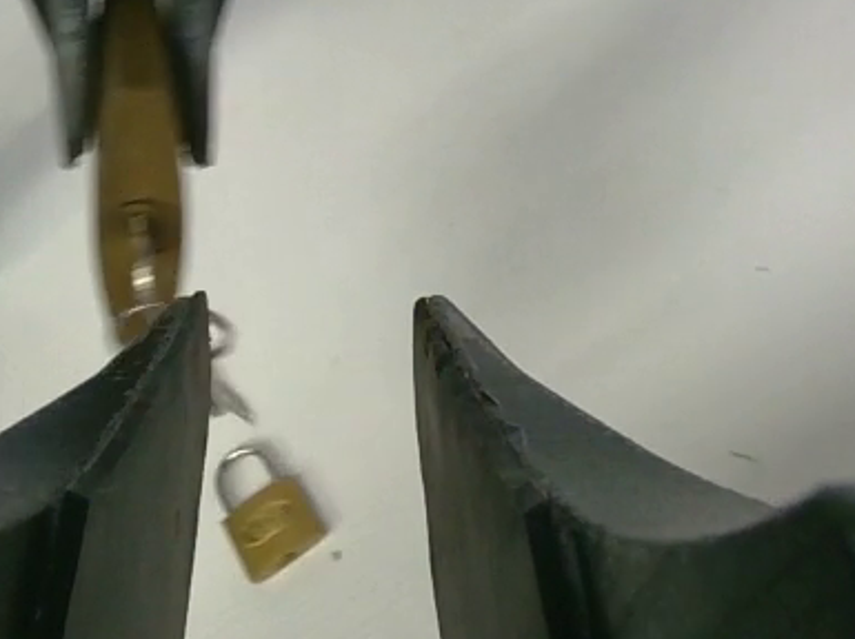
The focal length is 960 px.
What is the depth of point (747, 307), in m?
0.394
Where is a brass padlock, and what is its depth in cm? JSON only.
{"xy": [274, 524], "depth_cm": 41.2}
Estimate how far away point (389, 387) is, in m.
0.437
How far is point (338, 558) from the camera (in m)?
0.405
